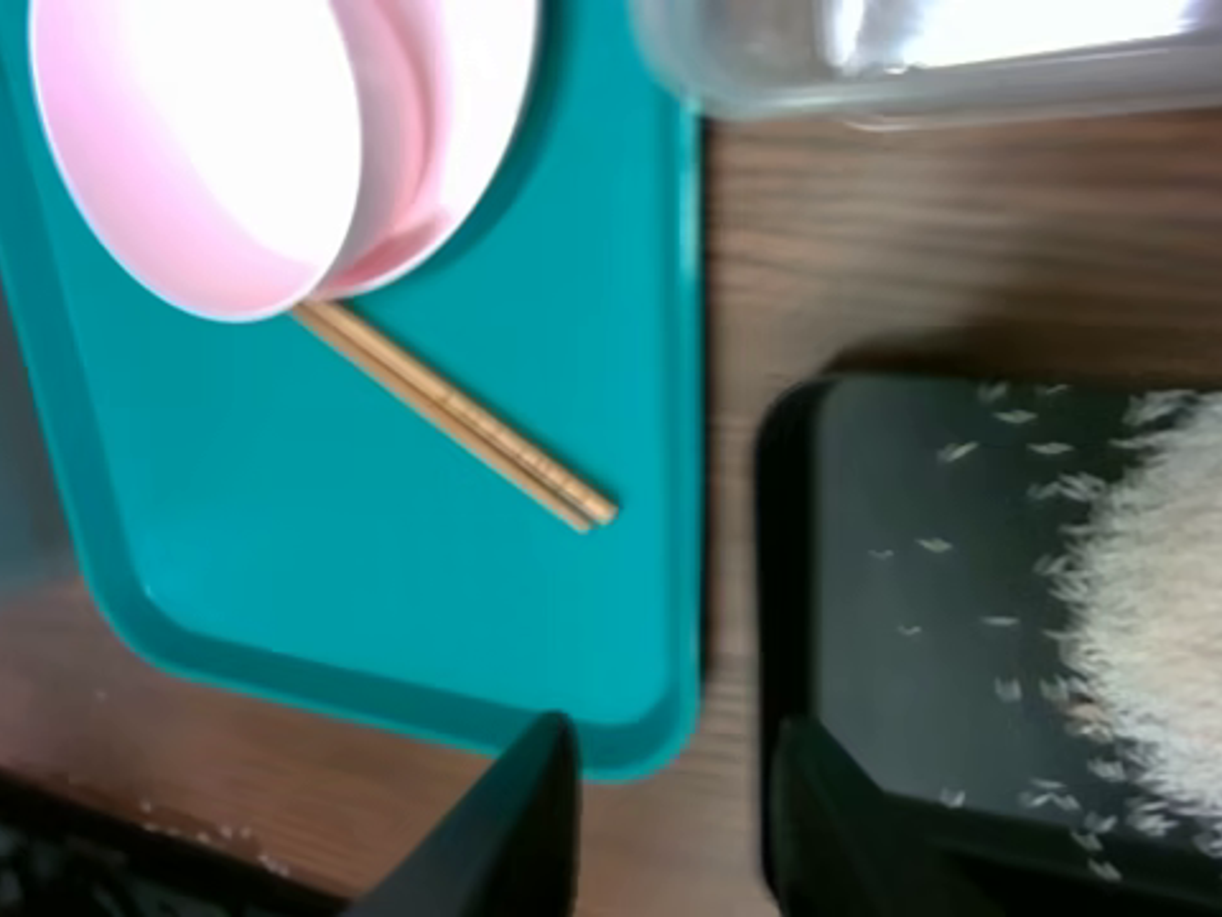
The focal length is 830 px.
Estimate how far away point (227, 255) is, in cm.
27.6
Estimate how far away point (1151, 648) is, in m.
0.23
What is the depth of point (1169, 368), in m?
0.21
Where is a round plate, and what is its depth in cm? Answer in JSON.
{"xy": [467, 39], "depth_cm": 24.3}
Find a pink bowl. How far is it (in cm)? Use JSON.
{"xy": [230, 105], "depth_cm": 28.1}
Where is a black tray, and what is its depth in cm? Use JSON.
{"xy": [887, 661], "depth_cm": 26.7}
